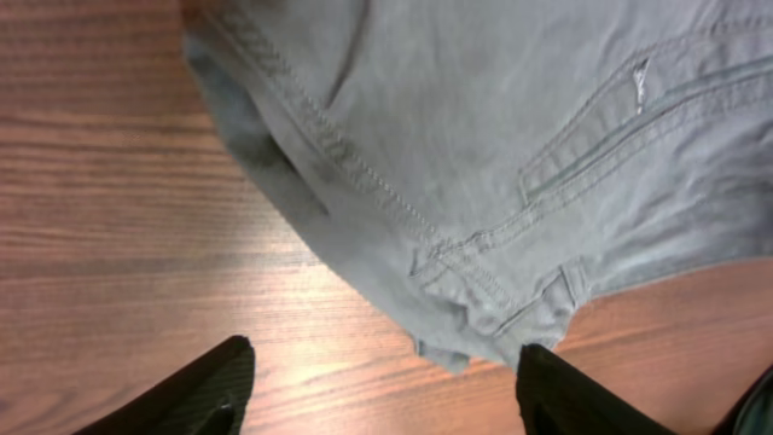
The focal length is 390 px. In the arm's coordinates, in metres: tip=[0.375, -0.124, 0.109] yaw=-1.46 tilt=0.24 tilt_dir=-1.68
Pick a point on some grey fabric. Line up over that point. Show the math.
Grey fabric: at (505, 151)
Spot straight below the gripper: (332, 175)
Offset right in the image ≈ 0.094 m
Offset up in the image ≈ 0.005 m
Image right, in the arm's axes = (cos(yaw), sin(yaw)) = (cos(-1.46), sin(-1.46)) = (0.111, -0.994)
Image up, in the arm's axes = (-sin(yaw), cos(yaw)) = (0.994, 0.111)
Move = offset right × image right + offset up × image up = 0.094 × (0.111, -0.994) + 0.005 × (0.994, 0.111) = (0.015, -0.093) m
Goal = tip + move = (0.375, -0.124) + (0.015, -0.093) = (0.390, -0.217) m
Length of the move = √(0.015² + (-0.093)²) = 0.094 m
Lined up to begin with (within 0.02 m)? 0.094 ≥ 0.02, so no
